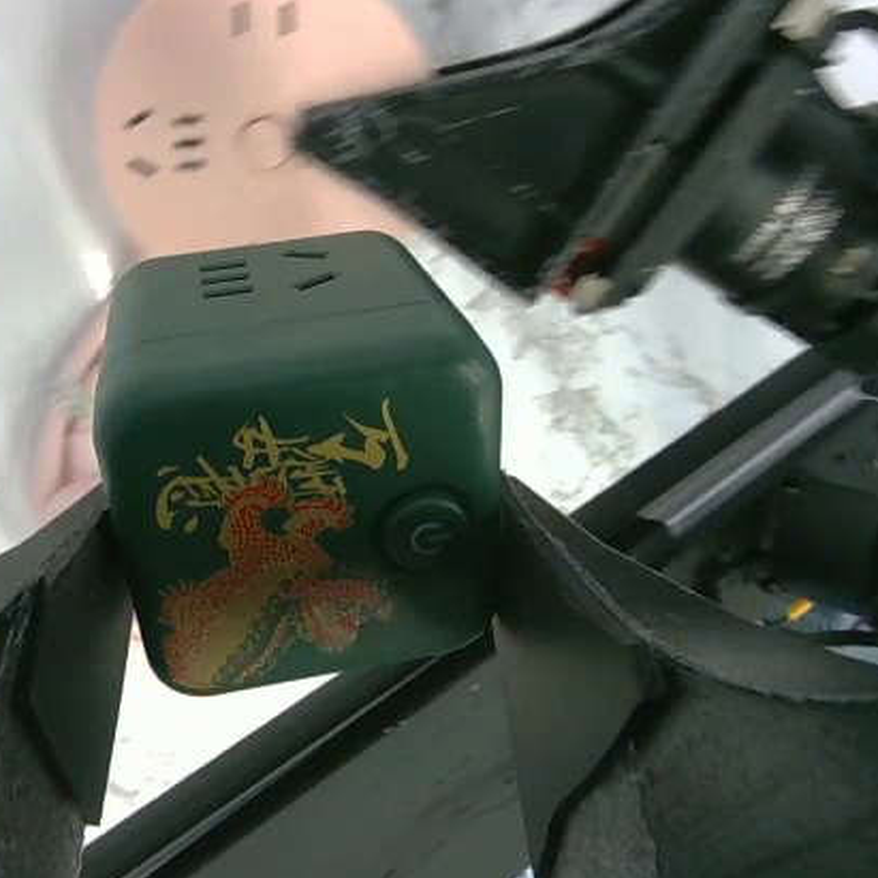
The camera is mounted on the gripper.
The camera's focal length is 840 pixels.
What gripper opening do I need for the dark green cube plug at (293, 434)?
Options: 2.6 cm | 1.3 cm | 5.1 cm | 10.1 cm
5.1 cm
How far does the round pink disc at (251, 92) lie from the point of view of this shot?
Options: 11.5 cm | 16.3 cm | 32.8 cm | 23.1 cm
23.1 cm
